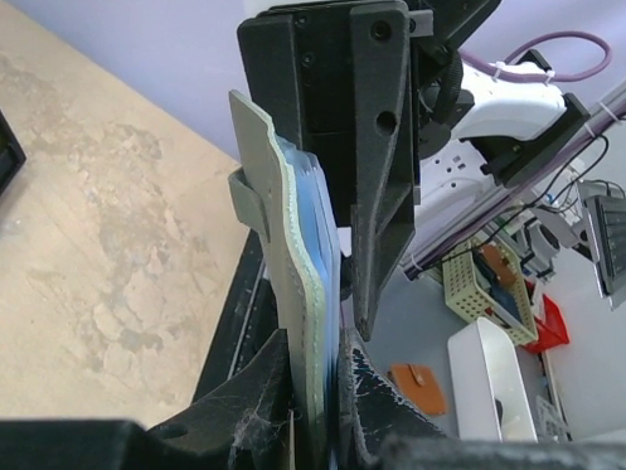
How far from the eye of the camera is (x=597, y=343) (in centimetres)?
283.4

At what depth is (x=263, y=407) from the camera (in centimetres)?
8.5

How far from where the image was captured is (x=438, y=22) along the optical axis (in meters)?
0.257

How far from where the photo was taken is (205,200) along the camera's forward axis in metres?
0.741

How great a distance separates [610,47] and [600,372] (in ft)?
8.531

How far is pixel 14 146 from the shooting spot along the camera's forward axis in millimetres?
529

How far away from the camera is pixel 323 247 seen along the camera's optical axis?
0.378ft

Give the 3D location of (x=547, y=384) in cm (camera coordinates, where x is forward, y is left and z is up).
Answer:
(293.2, -147.1, -94.1)

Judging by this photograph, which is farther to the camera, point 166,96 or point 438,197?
point 166,96

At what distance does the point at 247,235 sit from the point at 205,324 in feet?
0.623

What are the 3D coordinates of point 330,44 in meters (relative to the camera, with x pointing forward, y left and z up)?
(0.197, -0.007, 0.075)

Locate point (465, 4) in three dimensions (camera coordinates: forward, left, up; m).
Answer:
(0.250, -0.078, 0.118)

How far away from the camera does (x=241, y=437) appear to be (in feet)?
0.222

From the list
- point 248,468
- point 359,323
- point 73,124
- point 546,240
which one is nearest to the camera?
point 248,468

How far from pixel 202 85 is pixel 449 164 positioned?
45.1cm

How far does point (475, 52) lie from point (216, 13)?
0.392m

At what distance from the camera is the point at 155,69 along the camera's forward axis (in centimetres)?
81.1

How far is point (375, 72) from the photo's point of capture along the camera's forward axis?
184 mm

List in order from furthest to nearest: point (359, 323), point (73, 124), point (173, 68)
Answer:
point (173, 68)
point (73, 124)
point (359, 323)

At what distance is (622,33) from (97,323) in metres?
0.797

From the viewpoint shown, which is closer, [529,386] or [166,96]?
[166,96]

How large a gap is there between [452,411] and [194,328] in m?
0.457

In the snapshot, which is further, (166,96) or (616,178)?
(616,178)
